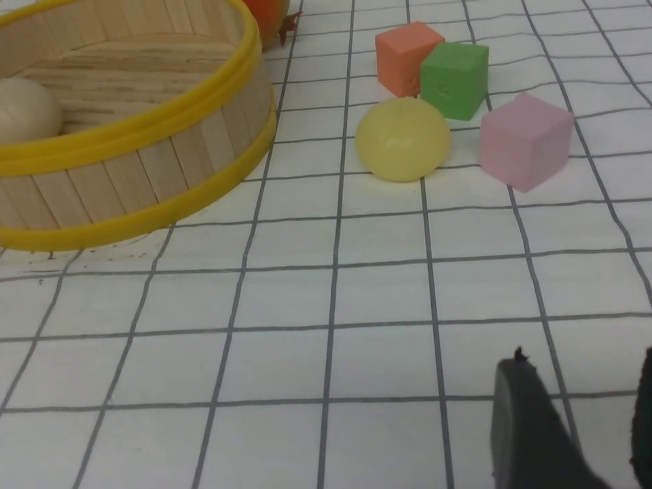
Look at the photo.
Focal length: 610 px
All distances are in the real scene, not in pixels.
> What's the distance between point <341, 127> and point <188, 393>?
208 millimeters.
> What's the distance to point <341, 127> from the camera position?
403 millimeters.
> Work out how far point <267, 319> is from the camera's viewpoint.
291 millimeters.
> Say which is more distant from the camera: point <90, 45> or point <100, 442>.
Point <90, 45>.
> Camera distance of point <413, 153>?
338 millimeters.
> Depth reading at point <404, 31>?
417 millimeters.
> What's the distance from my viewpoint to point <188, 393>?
267 millimeters.
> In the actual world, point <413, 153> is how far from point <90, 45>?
281 millimeters.
